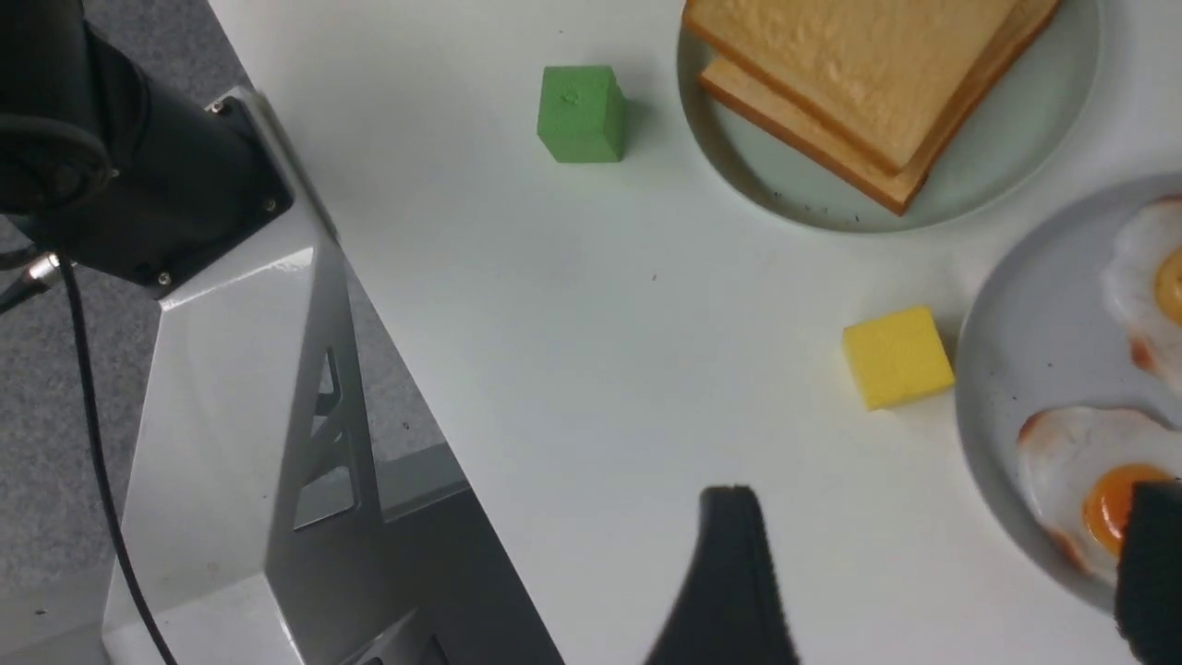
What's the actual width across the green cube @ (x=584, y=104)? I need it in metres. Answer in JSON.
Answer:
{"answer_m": 0.044}
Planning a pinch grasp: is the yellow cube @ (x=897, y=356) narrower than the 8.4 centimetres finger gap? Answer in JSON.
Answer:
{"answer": true}
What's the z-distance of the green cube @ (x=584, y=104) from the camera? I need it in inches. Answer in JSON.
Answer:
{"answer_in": 15.8}
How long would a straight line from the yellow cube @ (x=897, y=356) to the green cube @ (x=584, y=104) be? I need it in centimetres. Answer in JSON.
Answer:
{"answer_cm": 18.6}
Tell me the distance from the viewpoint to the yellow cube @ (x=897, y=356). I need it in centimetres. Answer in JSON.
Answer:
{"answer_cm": 34.6}
